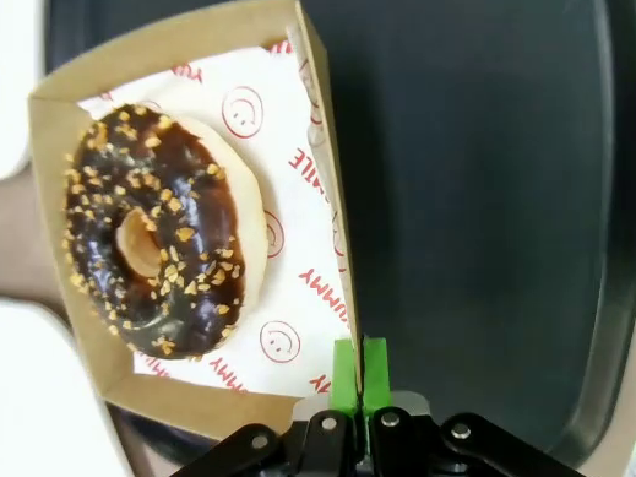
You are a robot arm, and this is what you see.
depth of the point at (337, 117)
(Unit: centimeters) Round it.
Roughly 17 cm
What depth would a depth sensor at the camera report for the point at (381, 332) in centimeters? Round it.
Roughly 19 cm
Camera-to-point at (289, 277) range in centimeters? Round it.
Roughly 15 cm
